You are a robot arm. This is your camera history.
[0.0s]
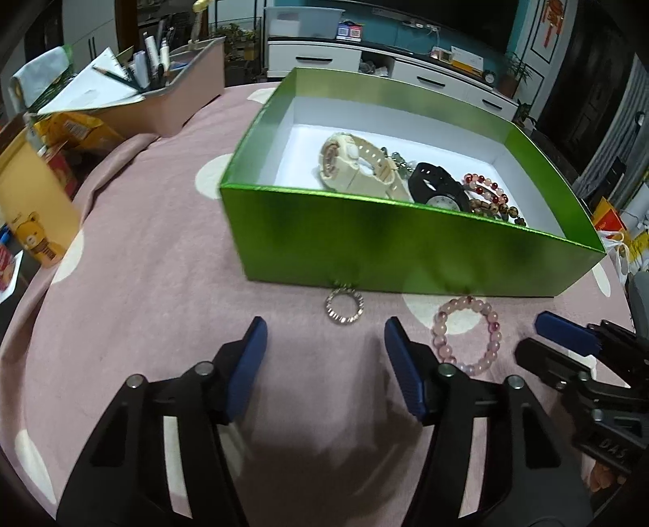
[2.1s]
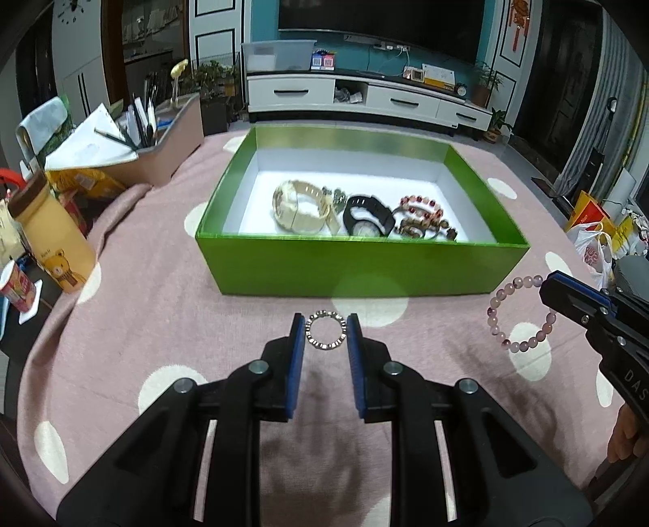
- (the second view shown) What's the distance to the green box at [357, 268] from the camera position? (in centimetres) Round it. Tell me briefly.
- The green box at [357, 268] sits about 18 centimeters away.
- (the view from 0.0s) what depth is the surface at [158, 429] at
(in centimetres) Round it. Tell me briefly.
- Close to 5 centimeters.
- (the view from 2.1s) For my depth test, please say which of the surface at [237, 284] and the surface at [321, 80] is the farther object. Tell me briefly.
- The surface at [321, 80] is the farther one.
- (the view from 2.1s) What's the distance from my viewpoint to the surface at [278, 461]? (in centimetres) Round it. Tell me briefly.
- About 12 centimeters from the camera.
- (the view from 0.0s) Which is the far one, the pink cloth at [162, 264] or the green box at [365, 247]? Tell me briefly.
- I'd go with the pink cloth.
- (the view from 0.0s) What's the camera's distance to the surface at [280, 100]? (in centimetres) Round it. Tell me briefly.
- Close to 16 centimeters.
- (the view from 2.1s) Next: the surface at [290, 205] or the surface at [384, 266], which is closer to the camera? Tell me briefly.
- The surface at [384, 266] is closest.
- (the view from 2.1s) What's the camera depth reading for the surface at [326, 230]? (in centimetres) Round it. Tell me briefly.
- Looks like 26 centimeters.
